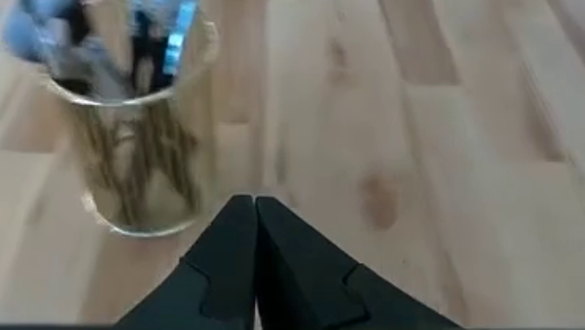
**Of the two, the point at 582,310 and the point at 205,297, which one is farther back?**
The point at 582,310

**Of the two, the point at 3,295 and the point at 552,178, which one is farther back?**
The point at 552,178

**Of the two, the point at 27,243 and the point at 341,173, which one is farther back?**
The point at 341,173

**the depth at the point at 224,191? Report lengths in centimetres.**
29.0 cm

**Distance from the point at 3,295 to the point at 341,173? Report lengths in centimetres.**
19.1 cm

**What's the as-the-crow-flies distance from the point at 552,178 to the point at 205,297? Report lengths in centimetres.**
29.5 cm

